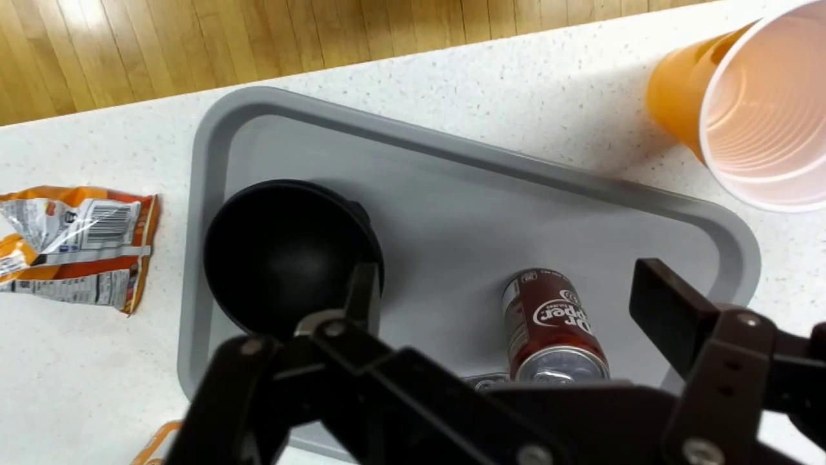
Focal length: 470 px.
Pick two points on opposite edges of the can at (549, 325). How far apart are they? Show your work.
Real span ≈ 5.1 cm
Endpoints: (506, 330), (587, 321)
Span in the image = √((587 − 506)² + (330 − 321)²) = 81 px
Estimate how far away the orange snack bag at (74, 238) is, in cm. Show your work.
Real span ≈ 8.9 cm
Endpoints: (66, 301), (82, 187)
Span in the image = √((82 − 66)² + (301 − 187)²) = 115 px
Distance = focal length × real span ÷ span in the image = 470 × 8.9 ÷ 115 = 36.4 cm
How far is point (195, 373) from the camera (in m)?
0.413
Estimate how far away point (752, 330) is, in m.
0.108
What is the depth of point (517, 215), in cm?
34.8
